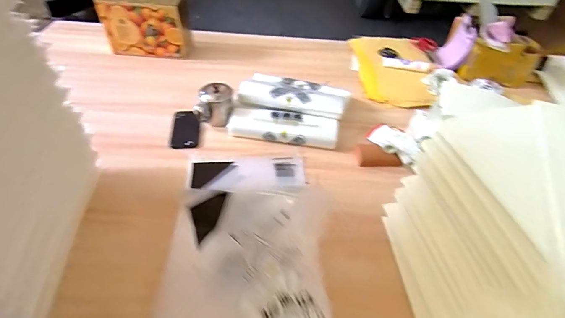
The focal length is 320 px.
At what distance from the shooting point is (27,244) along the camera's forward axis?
17.60 inches

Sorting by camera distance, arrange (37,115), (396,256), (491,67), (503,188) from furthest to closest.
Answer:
(491,67)
(396,256)
(37,115)
(503,188)

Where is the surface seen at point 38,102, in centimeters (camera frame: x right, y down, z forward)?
(-38.0, -8.9, 49.9)

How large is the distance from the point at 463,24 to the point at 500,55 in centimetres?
18.4

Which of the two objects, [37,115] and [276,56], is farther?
[276,56]

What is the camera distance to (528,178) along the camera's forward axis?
0.39m

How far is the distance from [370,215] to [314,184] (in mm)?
147

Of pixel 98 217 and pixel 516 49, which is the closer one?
pixel 98 217

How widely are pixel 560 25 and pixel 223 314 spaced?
2.57 meters

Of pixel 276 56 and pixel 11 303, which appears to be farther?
pixel 276 56

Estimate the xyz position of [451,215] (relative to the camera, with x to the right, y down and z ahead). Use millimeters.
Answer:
(245, 82, 464)

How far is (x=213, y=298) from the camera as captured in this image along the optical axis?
0.55 meters

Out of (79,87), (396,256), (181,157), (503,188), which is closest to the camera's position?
(503,188)

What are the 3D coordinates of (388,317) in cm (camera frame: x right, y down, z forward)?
(18.9, 28.4, 57.3)

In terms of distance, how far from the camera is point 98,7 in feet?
3.18

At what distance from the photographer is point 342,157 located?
32.33 inches

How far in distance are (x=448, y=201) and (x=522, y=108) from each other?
0.586 feet

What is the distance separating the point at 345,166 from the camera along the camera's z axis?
0.81 m

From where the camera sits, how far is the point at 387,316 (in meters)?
0.57

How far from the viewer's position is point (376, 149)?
2.592 ft

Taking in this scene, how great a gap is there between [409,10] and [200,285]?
7.112ft

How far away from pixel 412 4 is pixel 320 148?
5.595 feet

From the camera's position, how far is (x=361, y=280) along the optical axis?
24.61 inches
